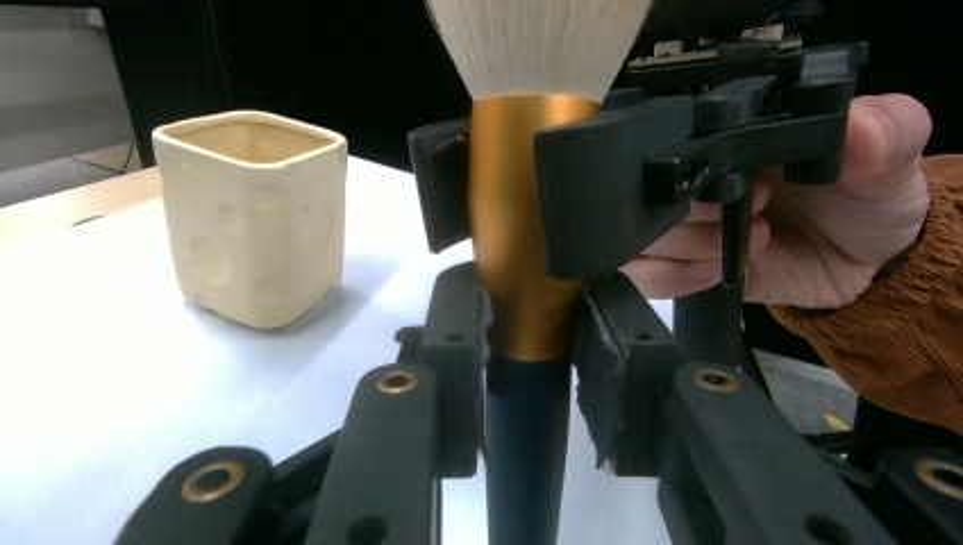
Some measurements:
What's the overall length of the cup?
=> 13.5 centimeters
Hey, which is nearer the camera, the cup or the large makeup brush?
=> the large makeup brush
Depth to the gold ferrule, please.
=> 8.7 centimeters
